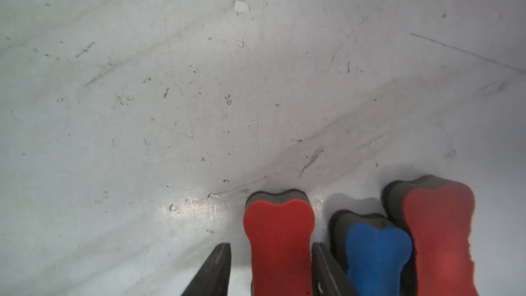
[request] How far should the hand move laterally to line up with the red eraser seen at (280,225)?
[reply] Estimate: 0.4 centimetres right.
[request] Figure out the distance from the fingertips to the blue eraser seen at (375,255).
[reply] 5.1 centimetres from the fingertips.
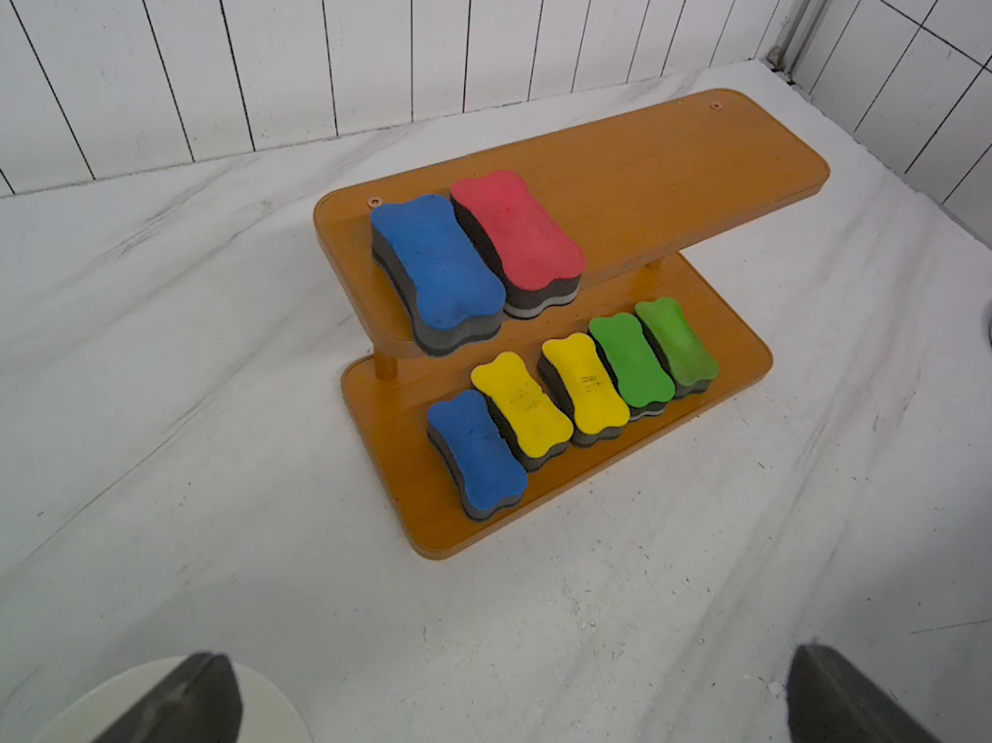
[request] How far should the hand move laterally to line up with the red eraser seen at (520,228)?
[reply] Estimate: 1.1 centimetres right.
[request] Figure out the distance from the fingertips to the blue eraser seen at (437,260).
[reply] 16.7 centimetres from the fingertips.
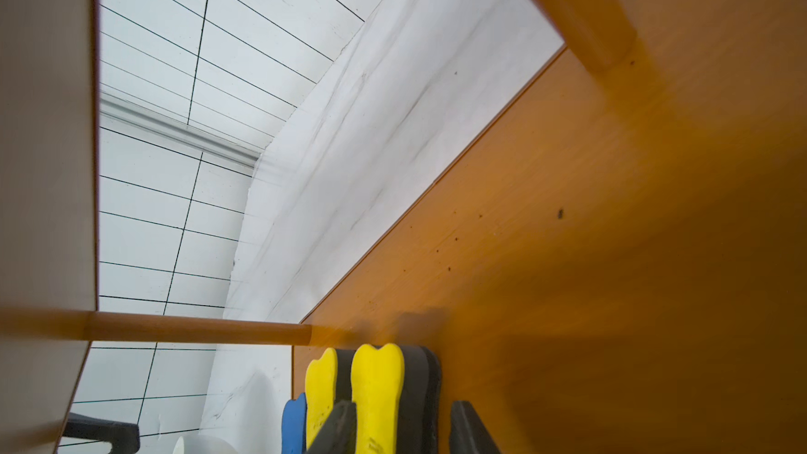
[request] How far should the hand move laterally to line up with the end yellow whiteboard eraser seen at (376,383)?
[reply] Estimate: 1.1 centimetres left.
